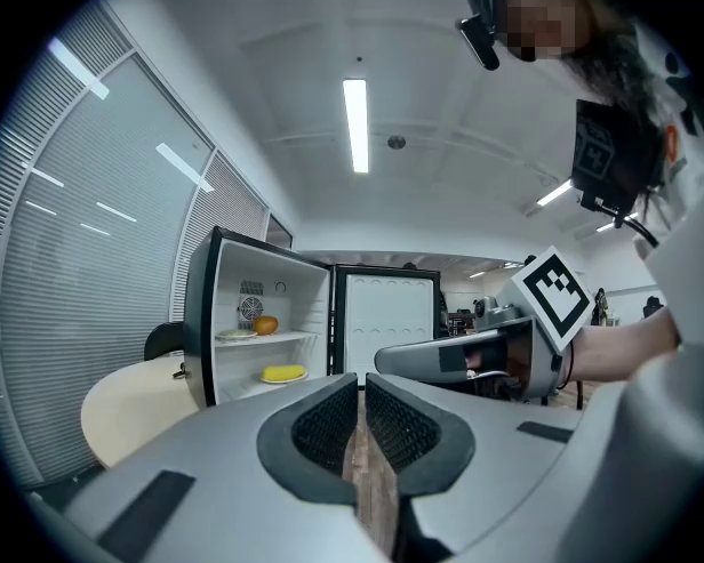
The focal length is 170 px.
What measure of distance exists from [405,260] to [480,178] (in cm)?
194.8

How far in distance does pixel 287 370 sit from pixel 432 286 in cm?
62.0

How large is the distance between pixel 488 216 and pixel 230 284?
12.082 feet

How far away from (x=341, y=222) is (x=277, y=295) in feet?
7.83

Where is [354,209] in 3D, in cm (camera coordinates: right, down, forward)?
(4.3, -120.5, 276.5)

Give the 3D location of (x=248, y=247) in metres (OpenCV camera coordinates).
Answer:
(-0.248, -0.083, 0.377)

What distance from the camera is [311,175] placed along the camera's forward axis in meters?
2.45

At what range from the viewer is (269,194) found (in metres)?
2.04

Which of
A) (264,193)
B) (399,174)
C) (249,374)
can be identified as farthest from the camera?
(399,174)

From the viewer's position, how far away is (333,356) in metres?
0.57

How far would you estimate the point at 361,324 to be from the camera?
0.59 metres

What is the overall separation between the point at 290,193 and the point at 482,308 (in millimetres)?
3065

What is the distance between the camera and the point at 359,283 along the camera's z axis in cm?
60.7

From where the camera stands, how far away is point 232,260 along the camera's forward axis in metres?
0.45

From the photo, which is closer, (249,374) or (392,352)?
(392,352)

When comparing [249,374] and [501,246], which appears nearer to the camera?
[249,374]

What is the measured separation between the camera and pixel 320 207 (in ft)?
9.38

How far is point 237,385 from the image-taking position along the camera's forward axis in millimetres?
432

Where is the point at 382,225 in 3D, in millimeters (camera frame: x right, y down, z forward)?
(488, -914, 2708)

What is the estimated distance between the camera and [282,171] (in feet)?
7.38

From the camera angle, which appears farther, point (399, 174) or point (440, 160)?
point (399, 174)

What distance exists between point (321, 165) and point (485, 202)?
9.451 ft

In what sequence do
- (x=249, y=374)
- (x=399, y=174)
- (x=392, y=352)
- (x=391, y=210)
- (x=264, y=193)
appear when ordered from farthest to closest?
(x=391, y=210) → (x=399, y=174) → (x=264, y=193) → (x=249, y=374) → (x=392, y=352)
